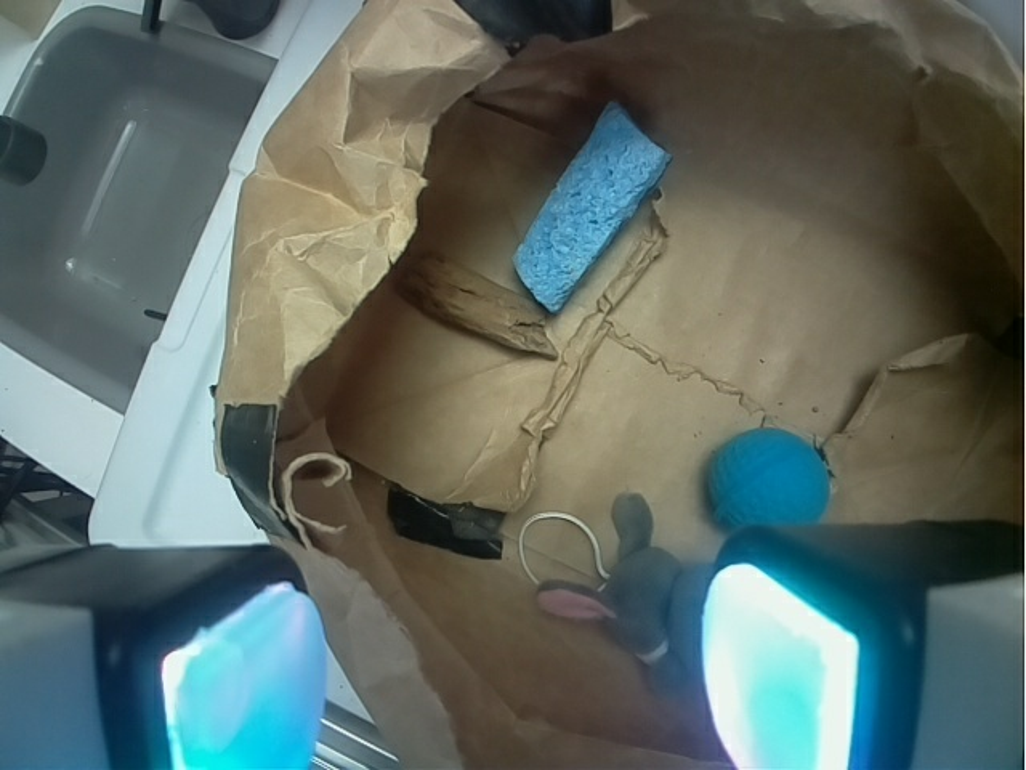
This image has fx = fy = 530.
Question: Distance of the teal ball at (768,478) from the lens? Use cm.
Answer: About 18.3cm from the camera.

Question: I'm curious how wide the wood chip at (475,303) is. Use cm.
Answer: It measures about 2.1cm.

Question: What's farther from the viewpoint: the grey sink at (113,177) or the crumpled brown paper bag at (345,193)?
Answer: My answer is the grey sink.

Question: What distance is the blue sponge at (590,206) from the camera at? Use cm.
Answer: It's about 18.1cm away.

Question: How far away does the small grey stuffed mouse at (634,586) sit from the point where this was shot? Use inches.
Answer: I'd estimate 7.5in.

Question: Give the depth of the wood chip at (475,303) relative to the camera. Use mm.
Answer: About 200mm.

